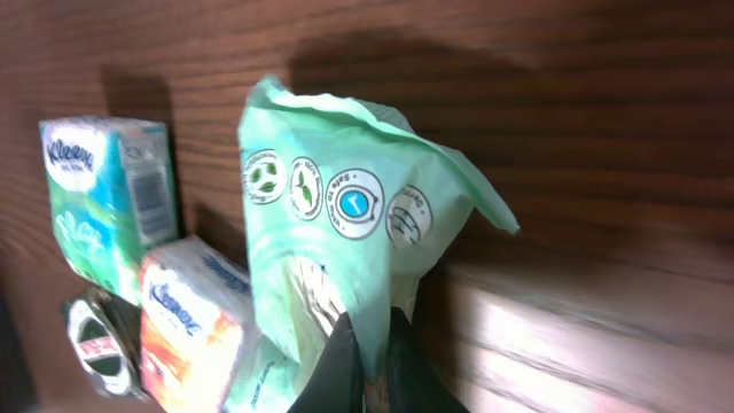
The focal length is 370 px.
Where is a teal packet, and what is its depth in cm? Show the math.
Position in the image: (362, 194)
Edges: (370, 379), (381, 106)
Apparent span = √((381 - 370)² + (379 - 106)²) = 273 px
Real span ≈ 6.2 cm
Distance = focal length × real span / apparent span = 370 × 6.2 / 273 = 8.4 cm
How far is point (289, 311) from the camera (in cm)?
9.3
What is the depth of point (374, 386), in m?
0.081
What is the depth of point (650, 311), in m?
0.084
